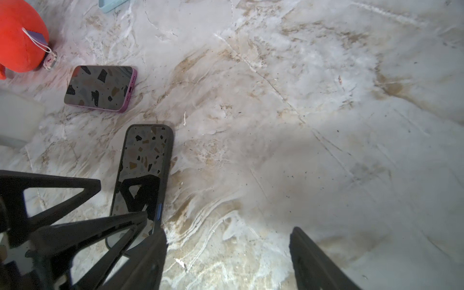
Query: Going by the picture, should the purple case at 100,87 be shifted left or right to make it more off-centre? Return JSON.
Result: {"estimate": "left"}
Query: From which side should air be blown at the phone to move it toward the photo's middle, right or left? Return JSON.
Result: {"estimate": "left"}
